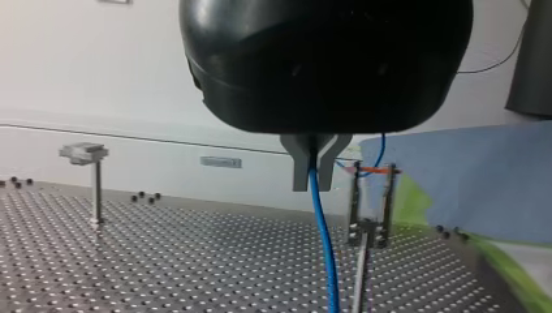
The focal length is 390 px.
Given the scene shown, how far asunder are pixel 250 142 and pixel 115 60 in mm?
576

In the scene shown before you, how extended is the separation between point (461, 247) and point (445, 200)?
31.7 cm

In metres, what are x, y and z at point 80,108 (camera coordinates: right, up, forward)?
(-0.707, 0.211, 1.403)

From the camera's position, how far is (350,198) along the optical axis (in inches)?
11.25

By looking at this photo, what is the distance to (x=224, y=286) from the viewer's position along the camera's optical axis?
1.390 feet

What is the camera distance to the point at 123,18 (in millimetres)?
1340

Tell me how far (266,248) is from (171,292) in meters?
0.160

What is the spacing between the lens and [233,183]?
1.171m

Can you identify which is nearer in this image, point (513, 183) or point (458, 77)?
point (513, 183)

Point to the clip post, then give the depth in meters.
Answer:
(369, 228), 0.289 meters

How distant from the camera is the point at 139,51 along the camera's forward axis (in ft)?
4.439

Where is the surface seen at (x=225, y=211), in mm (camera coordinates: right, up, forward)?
(-91, -72, 662)

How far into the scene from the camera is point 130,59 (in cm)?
135.9

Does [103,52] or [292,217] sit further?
[103,52]

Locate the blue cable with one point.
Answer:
(326, 248)

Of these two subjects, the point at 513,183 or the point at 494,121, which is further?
the point at 494,121

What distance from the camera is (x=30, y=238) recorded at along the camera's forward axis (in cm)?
49.8

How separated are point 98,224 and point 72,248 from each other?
8.3 cm

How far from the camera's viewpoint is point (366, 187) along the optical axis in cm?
102.4
